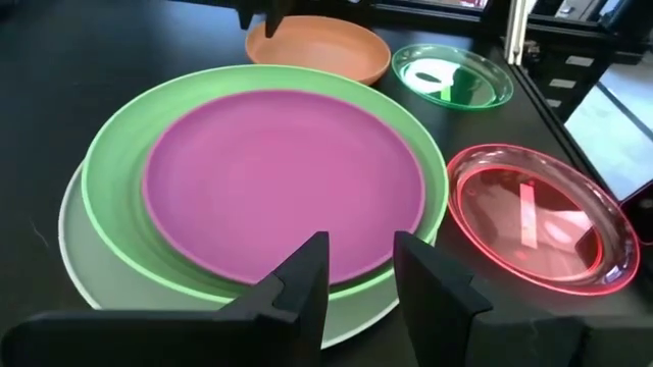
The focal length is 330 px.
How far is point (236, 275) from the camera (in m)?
0.191
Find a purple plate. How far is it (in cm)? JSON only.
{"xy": [278, 166], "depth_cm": 28.1}
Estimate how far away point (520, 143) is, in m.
0.359
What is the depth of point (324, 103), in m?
0.311
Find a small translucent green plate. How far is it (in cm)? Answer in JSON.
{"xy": [456, 80], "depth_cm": 43.7}
